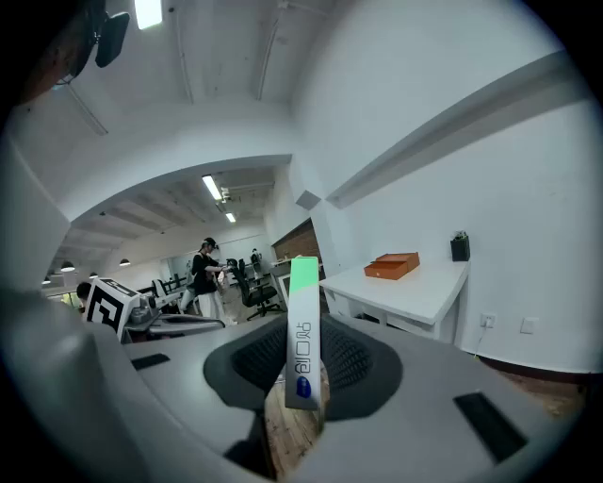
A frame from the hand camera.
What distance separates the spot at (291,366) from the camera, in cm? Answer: 8.2cm
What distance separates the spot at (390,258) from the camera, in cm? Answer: 85.7cm
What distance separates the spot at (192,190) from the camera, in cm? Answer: 365.0cm
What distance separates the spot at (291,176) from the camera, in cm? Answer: 180.1cm
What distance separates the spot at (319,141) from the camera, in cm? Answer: 132.7cm
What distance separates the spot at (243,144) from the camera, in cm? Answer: 142.4cm
